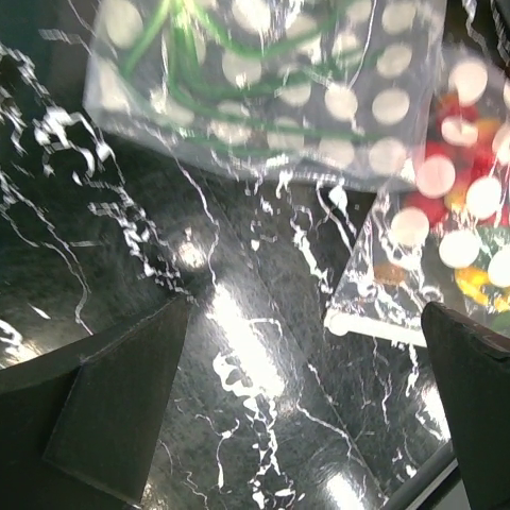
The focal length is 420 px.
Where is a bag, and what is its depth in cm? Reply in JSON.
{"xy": [311, 90], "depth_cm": 32.0}
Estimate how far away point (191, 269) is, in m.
0.289
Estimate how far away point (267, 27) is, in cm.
30.0
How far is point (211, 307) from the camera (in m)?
0.296
